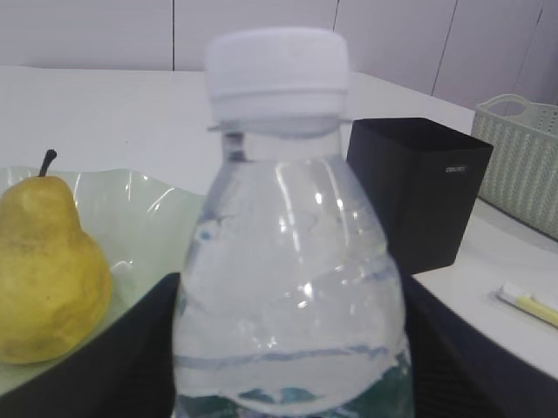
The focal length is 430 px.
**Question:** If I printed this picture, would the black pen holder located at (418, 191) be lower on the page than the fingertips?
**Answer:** No.

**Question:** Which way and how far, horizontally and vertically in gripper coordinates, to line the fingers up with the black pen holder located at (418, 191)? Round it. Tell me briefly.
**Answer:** You'd move 9 cm to the right and 3 cm down.

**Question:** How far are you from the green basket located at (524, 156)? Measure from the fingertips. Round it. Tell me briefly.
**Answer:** Something like 40 cm.

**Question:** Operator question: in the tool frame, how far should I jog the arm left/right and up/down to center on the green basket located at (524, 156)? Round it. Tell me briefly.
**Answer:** It's 24 cm to the right and 5 cm down.

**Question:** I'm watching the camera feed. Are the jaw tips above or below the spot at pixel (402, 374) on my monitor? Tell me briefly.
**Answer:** In the image, the jaw tips are above the spot at pixel (402, 374).

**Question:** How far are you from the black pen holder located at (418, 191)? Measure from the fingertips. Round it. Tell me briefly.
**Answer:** Something like 20 cm.

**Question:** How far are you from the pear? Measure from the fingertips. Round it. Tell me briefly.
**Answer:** Something like 14 cm.

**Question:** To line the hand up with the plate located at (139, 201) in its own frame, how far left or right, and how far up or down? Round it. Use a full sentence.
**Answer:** Move the gripper 10 cm to the left and 4 cm down.

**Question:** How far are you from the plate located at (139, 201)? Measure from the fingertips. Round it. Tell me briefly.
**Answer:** Something like 21 cm.

